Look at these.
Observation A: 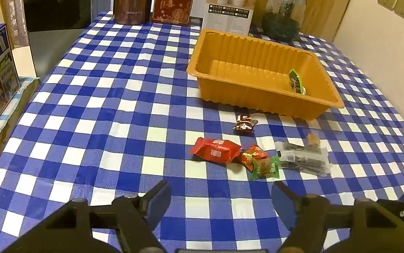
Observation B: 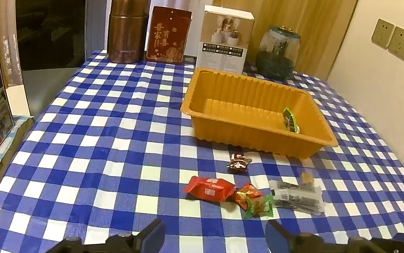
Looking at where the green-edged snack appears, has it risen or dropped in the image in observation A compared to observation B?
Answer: Risen.
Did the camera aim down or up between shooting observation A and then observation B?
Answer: Up.
